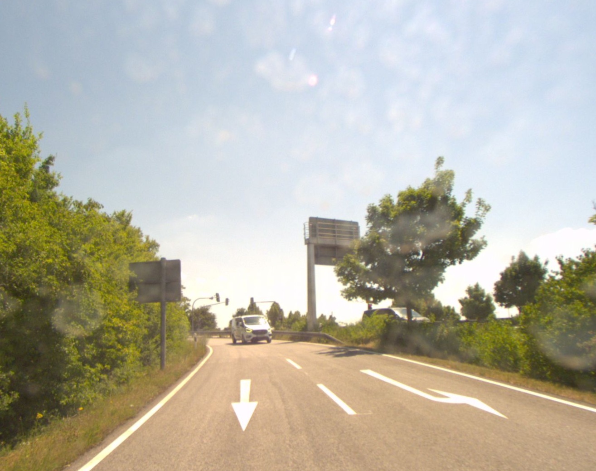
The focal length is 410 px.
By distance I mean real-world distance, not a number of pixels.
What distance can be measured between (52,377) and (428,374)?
8.65 metres

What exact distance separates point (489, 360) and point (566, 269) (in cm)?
355

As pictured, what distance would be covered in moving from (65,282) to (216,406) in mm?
3671

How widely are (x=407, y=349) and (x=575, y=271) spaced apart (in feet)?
27.4

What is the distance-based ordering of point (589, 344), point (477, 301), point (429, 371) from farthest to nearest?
point (477, 301), point (429, 371), point (589, 344)

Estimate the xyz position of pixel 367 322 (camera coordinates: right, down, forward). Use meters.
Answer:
(3.98, 5.18, 24.74)

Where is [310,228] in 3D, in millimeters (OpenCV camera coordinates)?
(650, -356, 30372)

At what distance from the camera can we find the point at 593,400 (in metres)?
8.19

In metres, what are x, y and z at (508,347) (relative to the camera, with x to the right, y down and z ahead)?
(5.85, 3.24, 12.36)

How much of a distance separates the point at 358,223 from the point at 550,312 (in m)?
23.4

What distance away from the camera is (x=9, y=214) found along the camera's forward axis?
22.2 ft

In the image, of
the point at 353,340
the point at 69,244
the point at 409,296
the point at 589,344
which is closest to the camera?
the point at 69,244

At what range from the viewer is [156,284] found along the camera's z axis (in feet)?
46.6

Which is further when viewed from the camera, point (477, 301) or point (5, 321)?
point (477, 301)

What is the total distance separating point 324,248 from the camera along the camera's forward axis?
31540mm

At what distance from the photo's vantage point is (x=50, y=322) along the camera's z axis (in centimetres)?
572

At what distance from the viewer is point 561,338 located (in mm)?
9140

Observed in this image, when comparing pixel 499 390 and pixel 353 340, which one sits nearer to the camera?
pixel 499 390

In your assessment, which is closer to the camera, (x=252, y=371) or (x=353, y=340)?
(x=252, y=371)

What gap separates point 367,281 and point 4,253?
15437 mm

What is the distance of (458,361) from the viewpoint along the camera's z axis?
14719 mm

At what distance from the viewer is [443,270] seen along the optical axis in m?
17.5

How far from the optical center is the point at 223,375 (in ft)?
39.3
